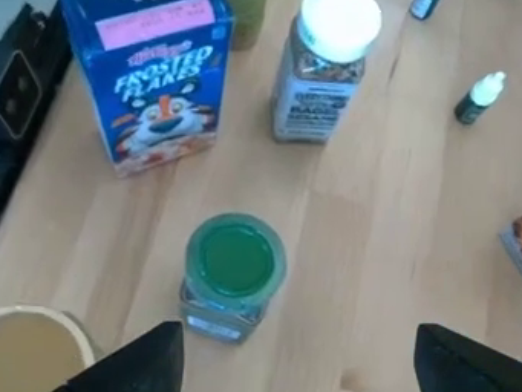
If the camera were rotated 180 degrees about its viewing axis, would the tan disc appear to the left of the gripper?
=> no
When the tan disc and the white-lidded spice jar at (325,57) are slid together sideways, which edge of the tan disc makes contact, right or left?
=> right
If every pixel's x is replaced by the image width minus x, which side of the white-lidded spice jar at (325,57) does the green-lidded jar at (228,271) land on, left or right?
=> right
